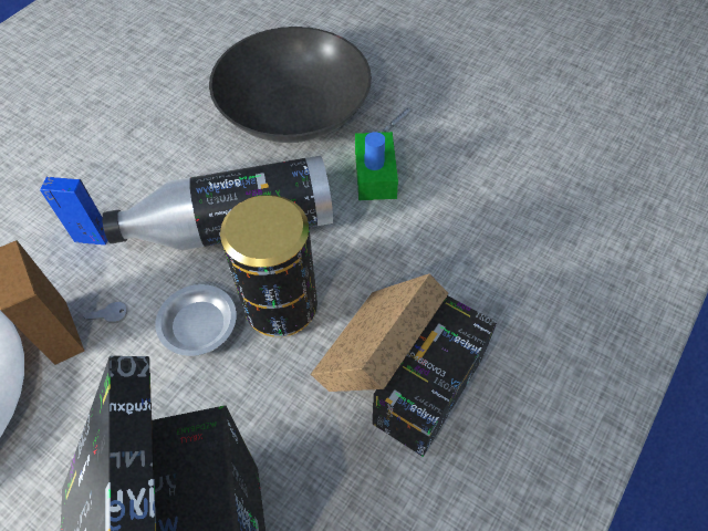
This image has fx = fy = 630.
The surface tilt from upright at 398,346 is 56°.
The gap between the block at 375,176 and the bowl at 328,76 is 15 millimetres.
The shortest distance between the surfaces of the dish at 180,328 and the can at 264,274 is 6 millimetres.
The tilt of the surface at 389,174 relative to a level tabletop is 0°.
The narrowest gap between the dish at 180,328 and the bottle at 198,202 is 36 millimetres.
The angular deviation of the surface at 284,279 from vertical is 0°.
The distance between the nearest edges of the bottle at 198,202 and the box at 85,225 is 9 millimetres.
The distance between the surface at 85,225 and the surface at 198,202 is 114 millimetres.
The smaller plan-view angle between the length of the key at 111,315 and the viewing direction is 84°.
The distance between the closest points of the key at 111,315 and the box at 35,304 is 9 millimetres.
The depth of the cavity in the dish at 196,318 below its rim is 9 millimetres.
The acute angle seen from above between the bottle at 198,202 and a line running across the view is 12°.
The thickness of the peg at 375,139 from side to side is 19 millimetres.
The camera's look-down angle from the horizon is 57°.
